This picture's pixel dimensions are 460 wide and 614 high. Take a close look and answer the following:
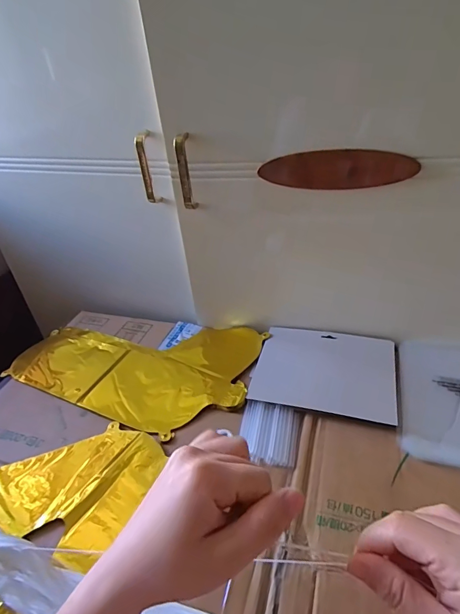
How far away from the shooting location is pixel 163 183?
1.949ft

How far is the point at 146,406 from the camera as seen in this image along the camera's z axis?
55.5 cm

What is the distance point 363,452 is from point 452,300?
13.37 inches

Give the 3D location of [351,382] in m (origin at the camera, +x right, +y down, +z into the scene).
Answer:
(0.173, 0.107, 0.548)

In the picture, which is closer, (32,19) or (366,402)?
(366,402)

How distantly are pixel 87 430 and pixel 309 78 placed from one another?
0.677 metres

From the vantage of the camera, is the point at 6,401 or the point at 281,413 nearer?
the point at 281,413

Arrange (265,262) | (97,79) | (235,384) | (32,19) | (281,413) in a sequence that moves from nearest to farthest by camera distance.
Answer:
(281,413), (235,384), (265,262), (32,19), (97,79)

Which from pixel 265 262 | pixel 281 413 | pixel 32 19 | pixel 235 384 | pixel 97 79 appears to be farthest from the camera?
pixel 97 79

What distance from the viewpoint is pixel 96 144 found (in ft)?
3.821

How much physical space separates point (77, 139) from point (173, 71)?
70.4cm

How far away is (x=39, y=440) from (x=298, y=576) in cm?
36.5

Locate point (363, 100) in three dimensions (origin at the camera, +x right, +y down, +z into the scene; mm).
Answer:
(242, -376, 700)

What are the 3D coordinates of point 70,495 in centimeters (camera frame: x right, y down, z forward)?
(-18.6, 22.0, 44.9)

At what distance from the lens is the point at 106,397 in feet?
1.866

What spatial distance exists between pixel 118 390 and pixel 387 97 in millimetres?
686

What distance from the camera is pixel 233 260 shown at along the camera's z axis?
2.133ft

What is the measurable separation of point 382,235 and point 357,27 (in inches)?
13.56

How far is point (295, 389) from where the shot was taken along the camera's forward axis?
0.546 metres

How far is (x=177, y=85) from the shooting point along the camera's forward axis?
53.8 cm

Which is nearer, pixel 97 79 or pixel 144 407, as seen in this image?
pixel 144 407

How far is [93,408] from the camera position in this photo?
0.557m

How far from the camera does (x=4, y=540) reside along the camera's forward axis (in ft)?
1.225
